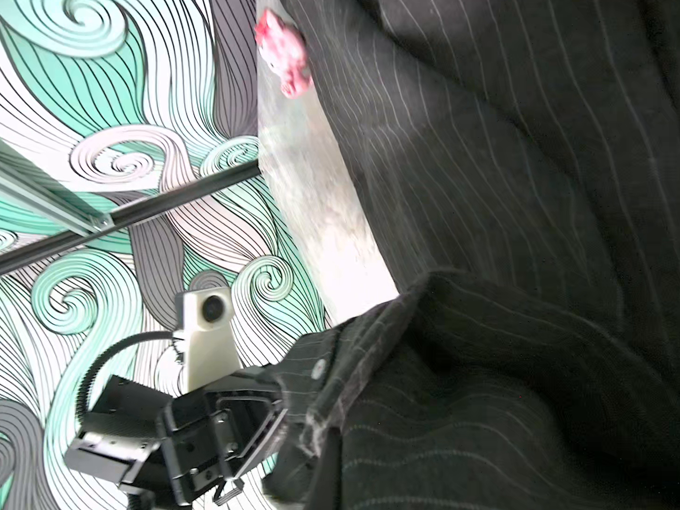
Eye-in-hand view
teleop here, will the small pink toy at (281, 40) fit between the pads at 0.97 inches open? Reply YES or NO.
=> NO.
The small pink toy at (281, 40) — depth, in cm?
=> 28.4 centimeters.
